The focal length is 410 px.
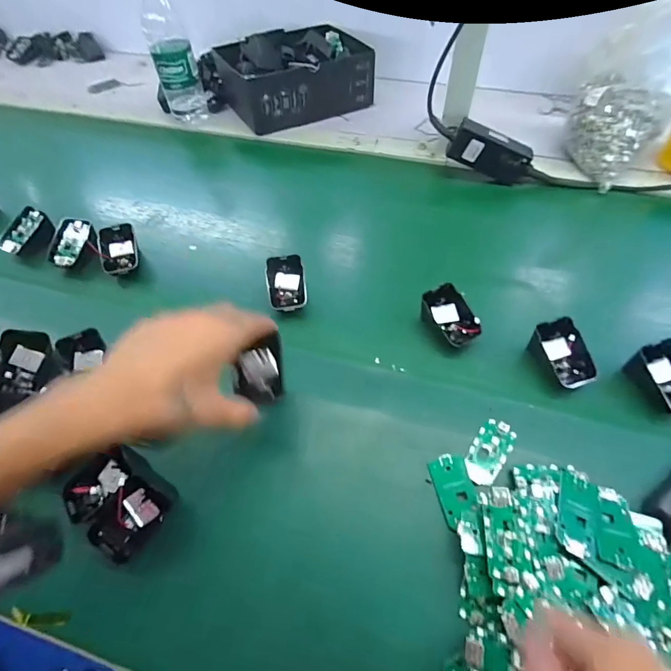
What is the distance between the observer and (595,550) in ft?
1.035

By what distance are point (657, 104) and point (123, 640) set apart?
0.910 meters

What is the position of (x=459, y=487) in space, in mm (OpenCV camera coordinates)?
(109, 133, 357)

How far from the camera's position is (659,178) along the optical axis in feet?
2.019

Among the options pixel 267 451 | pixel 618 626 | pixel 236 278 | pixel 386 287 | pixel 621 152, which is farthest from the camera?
pixel 386 287

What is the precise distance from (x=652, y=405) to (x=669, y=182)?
39.1cm

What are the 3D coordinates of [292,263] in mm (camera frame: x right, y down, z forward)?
(-52, -86, 491)

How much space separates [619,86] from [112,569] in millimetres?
883

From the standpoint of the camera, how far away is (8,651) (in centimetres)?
49.0

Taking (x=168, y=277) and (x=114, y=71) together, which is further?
(x=114, y=71)

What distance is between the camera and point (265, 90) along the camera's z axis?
672 millimetres

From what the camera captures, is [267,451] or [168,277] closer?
[267,451]

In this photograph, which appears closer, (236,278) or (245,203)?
(236,278)

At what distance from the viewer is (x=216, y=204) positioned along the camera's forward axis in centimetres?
84.6

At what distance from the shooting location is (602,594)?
297 mm

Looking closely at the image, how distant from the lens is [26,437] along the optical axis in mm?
227

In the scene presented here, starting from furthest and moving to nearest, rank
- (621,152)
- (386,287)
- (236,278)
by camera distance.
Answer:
(386,287) → (621,152) → (236,278)

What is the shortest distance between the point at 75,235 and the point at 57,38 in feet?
2.588

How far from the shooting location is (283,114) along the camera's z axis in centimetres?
70.9

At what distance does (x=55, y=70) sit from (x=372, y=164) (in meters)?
0.878

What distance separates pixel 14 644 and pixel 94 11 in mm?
1533

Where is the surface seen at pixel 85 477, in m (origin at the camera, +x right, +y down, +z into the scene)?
(-0.222, 0.126, 0.363)

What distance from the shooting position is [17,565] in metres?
0.222
